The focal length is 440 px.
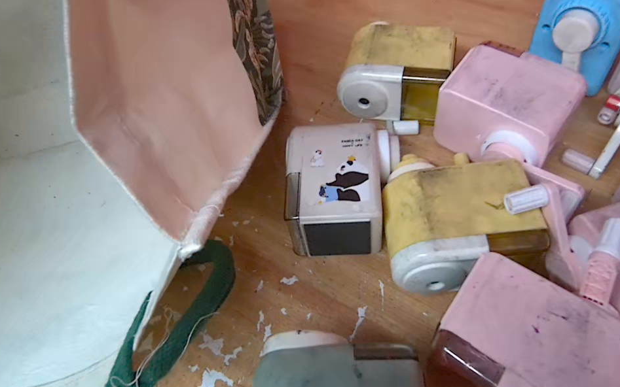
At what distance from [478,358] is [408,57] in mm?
212

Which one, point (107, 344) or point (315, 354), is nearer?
point (315, 354)

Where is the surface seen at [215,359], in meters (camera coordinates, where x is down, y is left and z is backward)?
(0.098, 0.060, -0.277)

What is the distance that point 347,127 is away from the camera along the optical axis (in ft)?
1.005

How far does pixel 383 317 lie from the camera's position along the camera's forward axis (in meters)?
0.275

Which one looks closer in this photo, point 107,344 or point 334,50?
point 107,344

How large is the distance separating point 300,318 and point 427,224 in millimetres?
98

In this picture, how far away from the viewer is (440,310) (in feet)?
0.892

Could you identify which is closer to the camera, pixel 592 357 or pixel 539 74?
pixel 592 357

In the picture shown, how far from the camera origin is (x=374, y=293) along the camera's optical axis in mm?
285

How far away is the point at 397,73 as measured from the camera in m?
0.327

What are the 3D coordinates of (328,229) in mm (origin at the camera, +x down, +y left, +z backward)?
(21, -11, -275)

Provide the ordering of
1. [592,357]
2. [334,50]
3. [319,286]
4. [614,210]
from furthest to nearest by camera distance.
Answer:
[334,50] > [319,286] > [614,210] > [592,357]

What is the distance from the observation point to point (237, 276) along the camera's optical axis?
0.306 m

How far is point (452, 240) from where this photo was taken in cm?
24.5

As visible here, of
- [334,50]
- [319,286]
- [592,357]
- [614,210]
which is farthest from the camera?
[334,50]

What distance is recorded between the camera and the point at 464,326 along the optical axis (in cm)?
21.2

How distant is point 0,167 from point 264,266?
0.245 m

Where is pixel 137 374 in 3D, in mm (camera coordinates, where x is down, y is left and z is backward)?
(98, 100, -252)

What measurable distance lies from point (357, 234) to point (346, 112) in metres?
0.134

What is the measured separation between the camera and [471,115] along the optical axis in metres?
0.300

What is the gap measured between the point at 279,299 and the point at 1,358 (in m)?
0.182

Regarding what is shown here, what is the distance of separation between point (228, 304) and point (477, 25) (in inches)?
12.93
